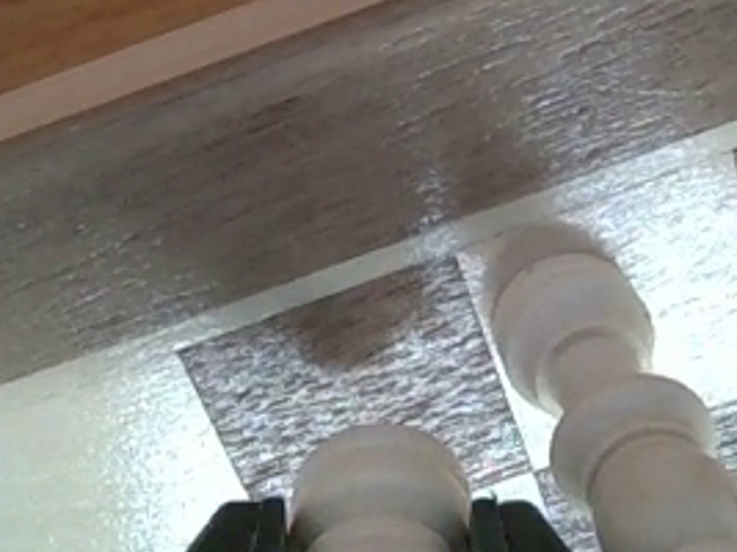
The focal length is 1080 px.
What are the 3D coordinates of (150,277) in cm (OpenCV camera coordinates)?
(-2.2, 0.0, 11.0)

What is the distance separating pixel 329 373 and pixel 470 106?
3.3cm

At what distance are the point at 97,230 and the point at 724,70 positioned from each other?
0.064 metres

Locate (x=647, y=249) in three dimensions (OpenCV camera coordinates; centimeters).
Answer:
(2.9, -0.3, 11.4)

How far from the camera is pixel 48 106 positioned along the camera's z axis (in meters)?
0.110

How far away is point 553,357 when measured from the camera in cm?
10.6

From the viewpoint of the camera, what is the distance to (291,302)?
0.113 m

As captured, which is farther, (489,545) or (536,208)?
(536,208)

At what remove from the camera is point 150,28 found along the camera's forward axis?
123 mm

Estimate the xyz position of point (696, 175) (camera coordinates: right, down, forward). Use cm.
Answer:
(3.4, -1.0, 11.1)

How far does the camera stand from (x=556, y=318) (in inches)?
4.24

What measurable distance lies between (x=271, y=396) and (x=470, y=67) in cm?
4.1

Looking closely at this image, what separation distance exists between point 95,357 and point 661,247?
6.0 cm

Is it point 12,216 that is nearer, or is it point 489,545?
point 489,545

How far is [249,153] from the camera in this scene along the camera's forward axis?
10.5 cm

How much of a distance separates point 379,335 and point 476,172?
2.0 cm

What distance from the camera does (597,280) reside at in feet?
0.358

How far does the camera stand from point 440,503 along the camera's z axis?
0.095 m

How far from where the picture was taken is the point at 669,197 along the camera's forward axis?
112mm

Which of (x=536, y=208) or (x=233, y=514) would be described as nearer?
(x=233, y=514)

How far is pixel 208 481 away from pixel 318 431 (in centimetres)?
1.3
